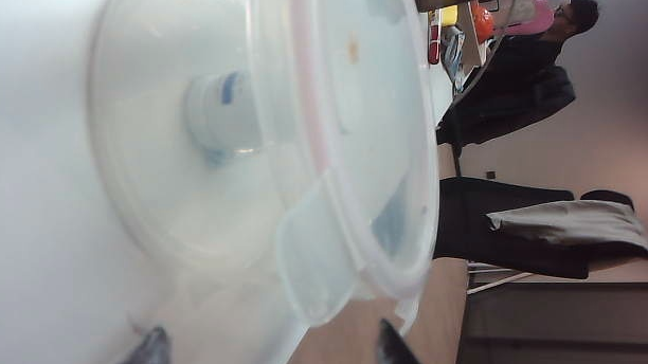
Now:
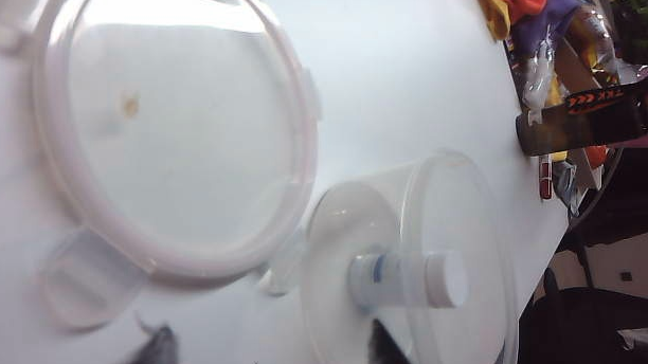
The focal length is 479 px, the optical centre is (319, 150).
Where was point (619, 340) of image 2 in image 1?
[488, 221]
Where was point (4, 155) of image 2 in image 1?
out of view
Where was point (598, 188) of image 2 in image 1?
[482, 65]
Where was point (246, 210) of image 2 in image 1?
out of view
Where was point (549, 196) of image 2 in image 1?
[436, 61]
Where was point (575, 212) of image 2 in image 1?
[459, 88]
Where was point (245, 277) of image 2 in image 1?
out of view
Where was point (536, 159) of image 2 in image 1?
[426, 17]
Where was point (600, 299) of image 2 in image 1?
[473, 186]
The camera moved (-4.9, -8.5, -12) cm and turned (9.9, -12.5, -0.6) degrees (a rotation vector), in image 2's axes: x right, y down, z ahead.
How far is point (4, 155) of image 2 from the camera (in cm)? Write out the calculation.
Match in image 1: out of view, so can't triangulate
Depth ≈ 15.9 cm
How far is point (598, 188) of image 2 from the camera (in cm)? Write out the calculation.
Match in image 1: (482, 65)
Lens distortion: small
With the camera's turn undone = (482, 65) rotated by (-9.9, 12.5, 0.6) degrees = (607, 147)
Disparity in y = 147 − 188 = -41 px
Pixels from centre = 147 − 150 = -3 px
Depth = (focal length × move down − pixels from centre × move ahead) / disparity = (479 × (-8.5) − (-3) × (-12)) / (-41) = (-4071.5 − 36) / (-41) = -4107.5 / (-41) = 100.2 cm
